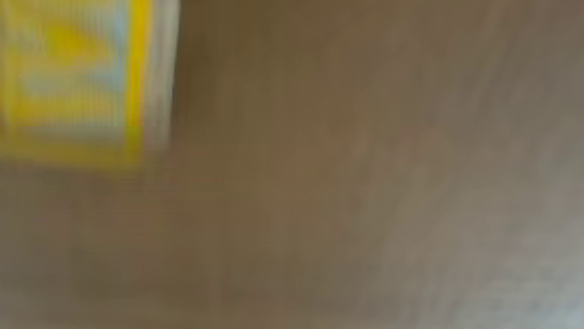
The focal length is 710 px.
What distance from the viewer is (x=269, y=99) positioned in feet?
0.482

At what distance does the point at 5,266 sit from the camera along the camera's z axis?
5.99 inches

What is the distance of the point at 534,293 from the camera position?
0.509 ft

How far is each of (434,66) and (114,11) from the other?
2.56 inches

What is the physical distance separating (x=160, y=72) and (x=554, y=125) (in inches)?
3.10

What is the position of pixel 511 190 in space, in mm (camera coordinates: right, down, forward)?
(43, 6, 151)

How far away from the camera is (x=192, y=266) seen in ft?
0.502

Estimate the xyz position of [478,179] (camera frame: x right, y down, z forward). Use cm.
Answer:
(3.6, 0.4, 15.1)

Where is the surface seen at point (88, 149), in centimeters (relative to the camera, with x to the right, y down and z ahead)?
(-3.6, -0.3, 12.2)

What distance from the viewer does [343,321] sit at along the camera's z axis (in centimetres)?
15.6

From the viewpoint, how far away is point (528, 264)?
15.4cm

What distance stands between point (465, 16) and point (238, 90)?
0.045 m

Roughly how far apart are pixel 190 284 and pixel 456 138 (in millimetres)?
63

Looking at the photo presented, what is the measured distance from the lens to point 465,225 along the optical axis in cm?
15.2

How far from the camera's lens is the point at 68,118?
0.385 ft

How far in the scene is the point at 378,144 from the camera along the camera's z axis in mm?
149

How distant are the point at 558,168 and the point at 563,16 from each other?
0.095 ft

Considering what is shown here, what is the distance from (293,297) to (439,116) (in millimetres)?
48
